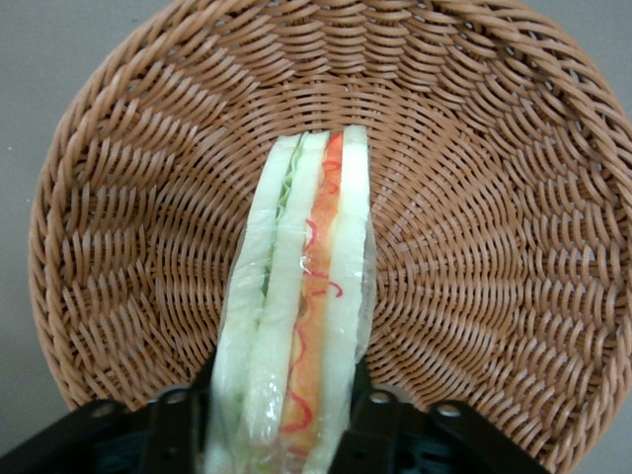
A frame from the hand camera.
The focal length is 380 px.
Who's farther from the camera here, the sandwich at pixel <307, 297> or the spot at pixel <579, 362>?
The spot at pixel <579, 362>

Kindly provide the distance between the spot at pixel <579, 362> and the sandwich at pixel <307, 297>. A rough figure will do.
0.15m

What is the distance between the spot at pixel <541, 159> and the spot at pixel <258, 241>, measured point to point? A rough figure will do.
0.14m

